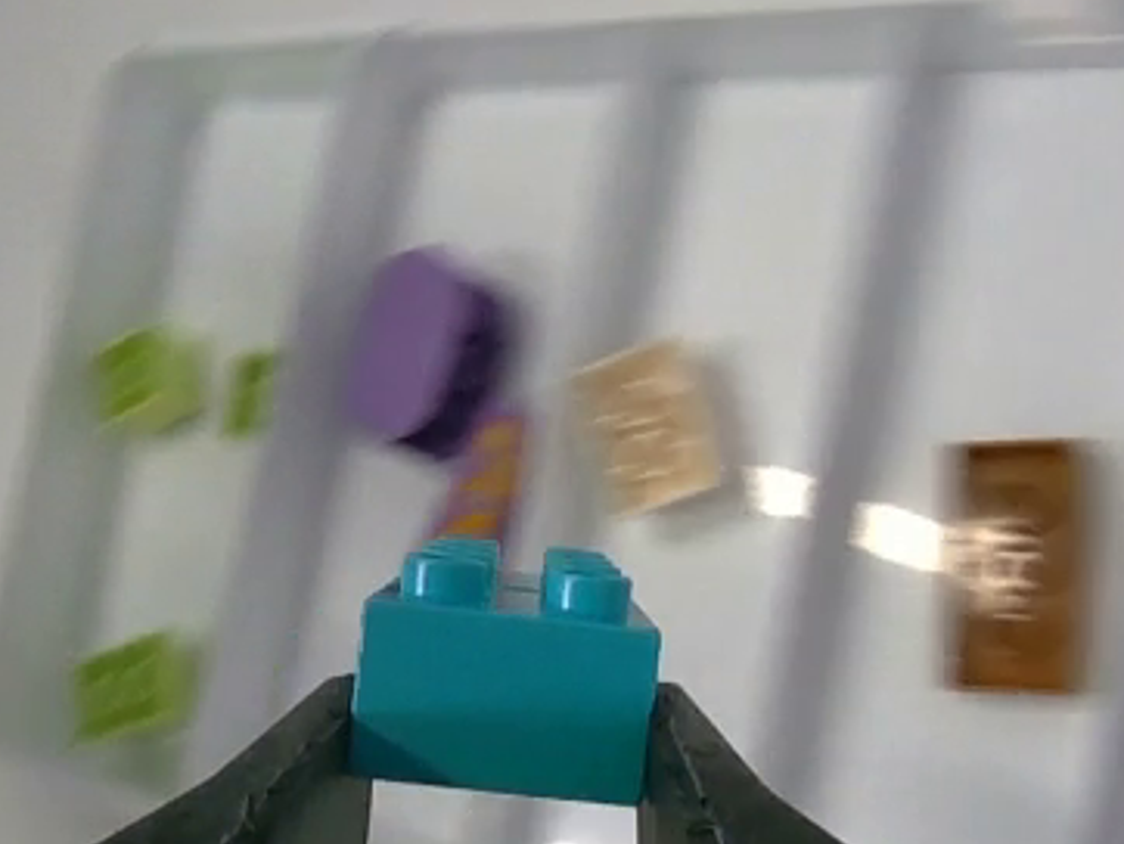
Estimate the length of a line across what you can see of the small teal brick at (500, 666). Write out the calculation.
Physical size ≈ 3.3 cm
Endpoints: (360, 651), (656, 684)
Size in pixels = √((656 − 360)² + (684 − 651)²) = 298 px
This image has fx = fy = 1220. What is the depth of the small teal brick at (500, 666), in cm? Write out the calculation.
Distance = focal length × physical size ÷ size in pixels = 1220 × 3.3 ÷ 298 = 13.5 cm
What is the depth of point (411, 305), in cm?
37.9
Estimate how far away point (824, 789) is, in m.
0.33
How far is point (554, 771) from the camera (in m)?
0.13
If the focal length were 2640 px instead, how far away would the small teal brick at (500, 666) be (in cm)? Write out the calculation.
Distance = focal length × physical size ÷ size in pixels = 2640 × 3.3 ÷ 298 = 29.2 cm
